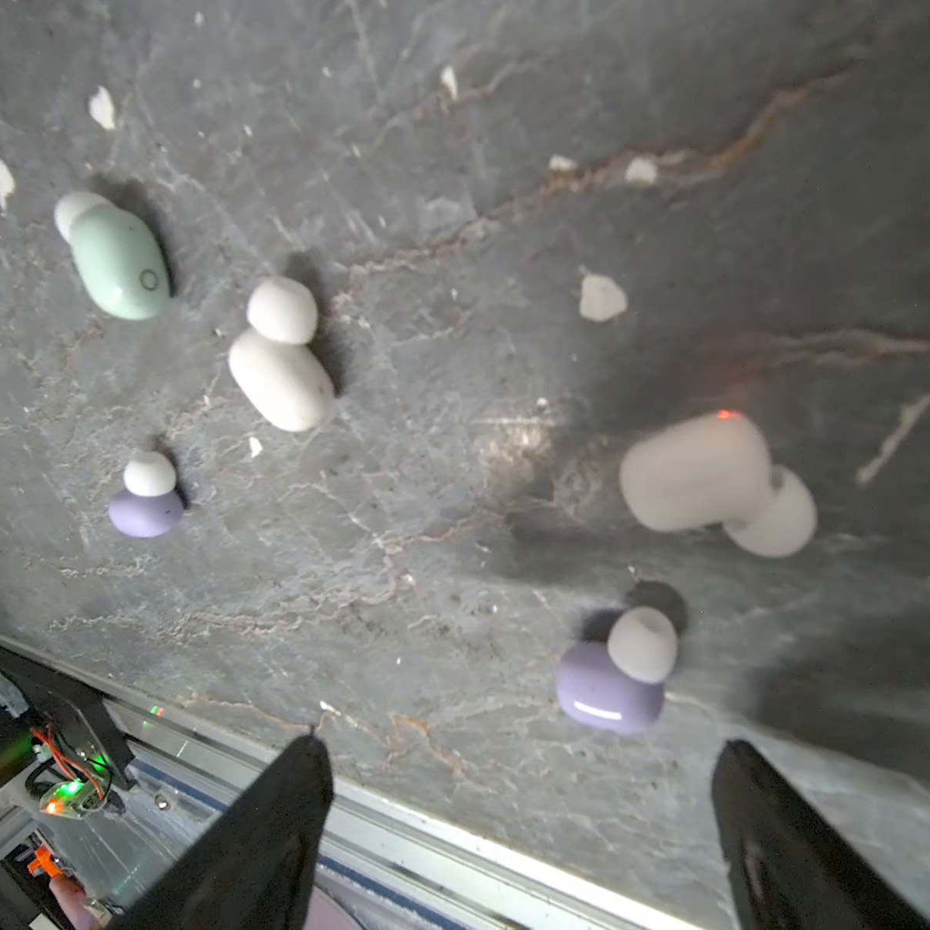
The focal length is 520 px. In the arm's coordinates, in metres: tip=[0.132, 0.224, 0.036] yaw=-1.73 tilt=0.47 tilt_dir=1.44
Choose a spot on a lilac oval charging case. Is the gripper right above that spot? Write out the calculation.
Lilac oval charging case: at (610, 702)
Where the gripper would land: (552, 695)
Error right in the image ~ 0.012 m
Error up in the image ~ 0.006 m
Image right, in the arm's axes = (cos(yaw), sin(yaw)) = (cos(-1.73), sin(-1.73)) = (-0.159, -0.987)
Image up, in the arm's axes = (-sin(yaw), cos(yaw)) = (0.987, -0.159)
Move = error right * image right + error up * image up = 0.012 * (-0.159, -0.987) + 0.006 * (0.987, -0.159) = (0.004, -0.013) m
Target = tip + move = (0.132, 0.224) + (0.004, -0.013) = (0.136, 0.211) m
Distance to move = sqrt(0.004**2 + (-0.013)**2) = 0.014 m
Lined up (within 0.02 m)? 0.014 < 0.02, so yes
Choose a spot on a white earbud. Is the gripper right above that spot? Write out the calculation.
White earbud: at (697, 476)
Where the gripper would land: (552, 695)
Error right in the image ~ 0.021 m
Error up in the image ~ 0.053 m
Image right, in the arm's axes = (cos(yaw), sin(yaw)) = (cos(-1.73), sin(-1.73)) = (-0.159, -0.987)
Image up, in the arm's axes = (-sin(yaw), cos(yaw)) = (0.987, -0.159)
Move = error right * image right + error up * image up = 0.021 * (-0.159, -0.987) + 0.053 * (0.987, -0.159) = (0.049, -0.029) m
Target = tip + move = (0.132, 0.224) + (0.049, -0.029) = (0.181, 0.195) m
Distance to move = sqrt(0.049**2 + (-0.029)**2) = 0.057 m
Lined up (within 0.02 m)? 0.057 >= 0.02, so no
